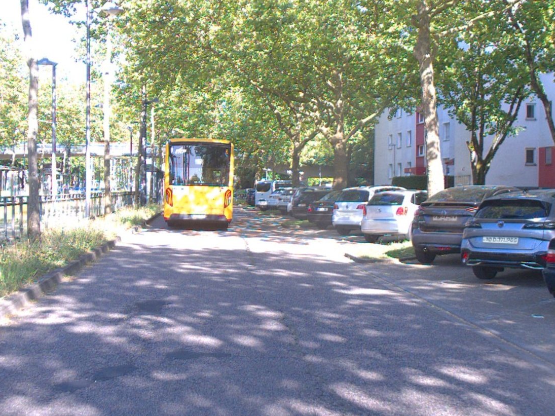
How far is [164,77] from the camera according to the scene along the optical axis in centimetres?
3631

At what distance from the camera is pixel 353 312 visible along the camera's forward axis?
10346 mm

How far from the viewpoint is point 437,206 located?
16.6 m

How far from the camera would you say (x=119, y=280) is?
13133mm

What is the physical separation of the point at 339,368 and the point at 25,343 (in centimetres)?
303

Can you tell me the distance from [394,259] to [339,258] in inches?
61.2

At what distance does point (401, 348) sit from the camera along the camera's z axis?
26.8ft

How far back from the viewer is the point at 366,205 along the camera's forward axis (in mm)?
23949

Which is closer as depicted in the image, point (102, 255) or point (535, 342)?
point (535, 342)

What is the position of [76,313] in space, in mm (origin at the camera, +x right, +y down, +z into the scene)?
(-2394, 1202, 9637)

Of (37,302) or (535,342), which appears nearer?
(535,342)

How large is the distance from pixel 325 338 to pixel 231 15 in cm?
2278

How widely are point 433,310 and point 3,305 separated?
5359 mm

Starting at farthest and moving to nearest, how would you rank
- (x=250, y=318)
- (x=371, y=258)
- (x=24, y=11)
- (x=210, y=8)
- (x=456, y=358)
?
1. (x=210, y=8)
2. (x=371, y=258)
3. (x=24, y=11)
4. (x=250, y=318)
5. (x=456, y=358)

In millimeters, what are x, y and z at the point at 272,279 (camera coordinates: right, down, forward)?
(-86, 1151, 13914)

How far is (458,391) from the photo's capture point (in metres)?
6.52

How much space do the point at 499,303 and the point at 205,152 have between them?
759 inches

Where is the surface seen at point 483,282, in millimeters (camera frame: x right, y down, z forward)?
(3291, 1138, 13416)

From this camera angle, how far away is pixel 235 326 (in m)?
9.23

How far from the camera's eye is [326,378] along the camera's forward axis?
22.6 feet

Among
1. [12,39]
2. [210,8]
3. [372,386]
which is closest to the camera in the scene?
[372,386]

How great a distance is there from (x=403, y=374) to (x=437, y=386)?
0.38 metres

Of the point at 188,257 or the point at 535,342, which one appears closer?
the point at 535,342
